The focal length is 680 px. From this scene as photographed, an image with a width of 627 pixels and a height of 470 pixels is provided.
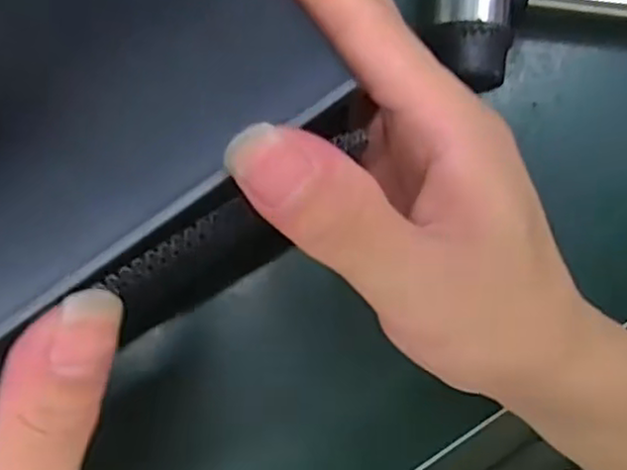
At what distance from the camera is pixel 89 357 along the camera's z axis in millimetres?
164

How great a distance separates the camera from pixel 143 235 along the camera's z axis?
16.7 centimetres

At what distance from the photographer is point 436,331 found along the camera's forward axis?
17.5 centimetres

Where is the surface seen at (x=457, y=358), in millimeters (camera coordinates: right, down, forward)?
(39, 34, 178)

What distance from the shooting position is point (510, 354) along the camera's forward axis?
0.184 metres

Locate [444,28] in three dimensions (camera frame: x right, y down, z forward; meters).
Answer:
(0.053, -0.080, 0.270)

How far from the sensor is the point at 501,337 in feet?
0.592

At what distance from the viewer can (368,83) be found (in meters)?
0.178

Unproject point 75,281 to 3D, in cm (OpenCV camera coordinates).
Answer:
(-5.6, 1.2, 16.6)

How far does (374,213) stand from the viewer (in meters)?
0.167

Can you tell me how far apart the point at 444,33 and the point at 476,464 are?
0.874 ft

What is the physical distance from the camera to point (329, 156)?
0.530 ft

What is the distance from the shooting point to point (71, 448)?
6.62 inches
